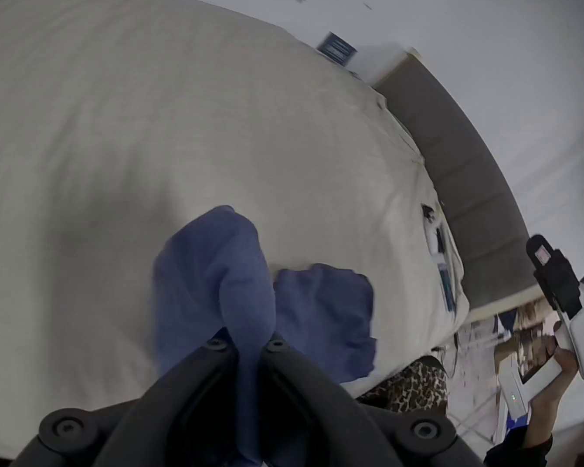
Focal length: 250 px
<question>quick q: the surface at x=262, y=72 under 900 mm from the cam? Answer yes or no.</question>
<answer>yes</answer>
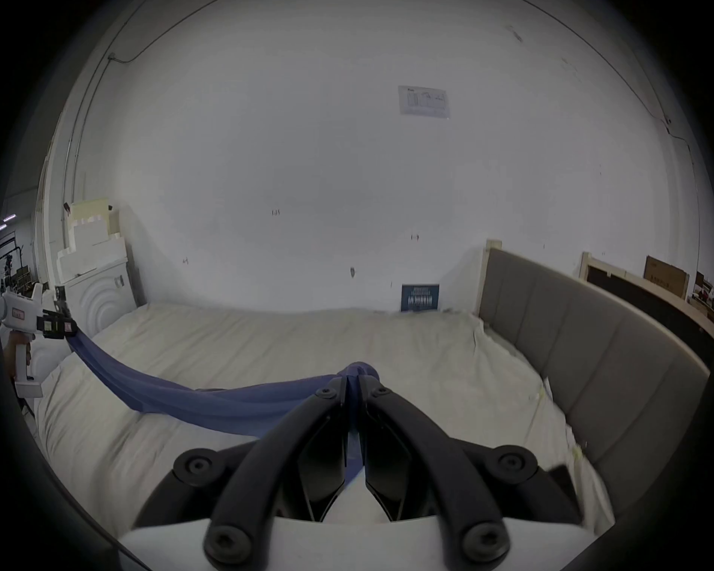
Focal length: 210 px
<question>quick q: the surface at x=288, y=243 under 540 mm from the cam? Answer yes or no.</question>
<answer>no</answer>
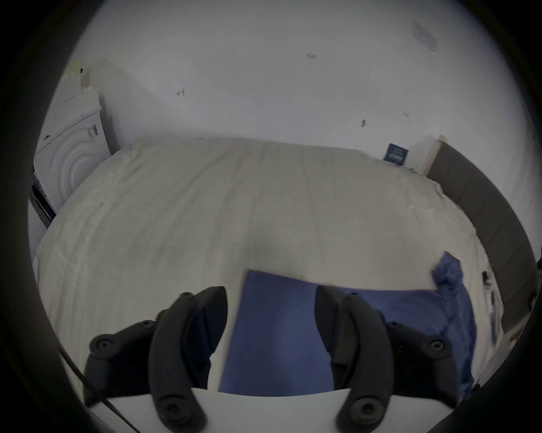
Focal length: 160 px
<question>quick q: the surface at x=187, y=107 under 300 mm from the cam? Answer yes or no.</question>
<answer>no</answer>
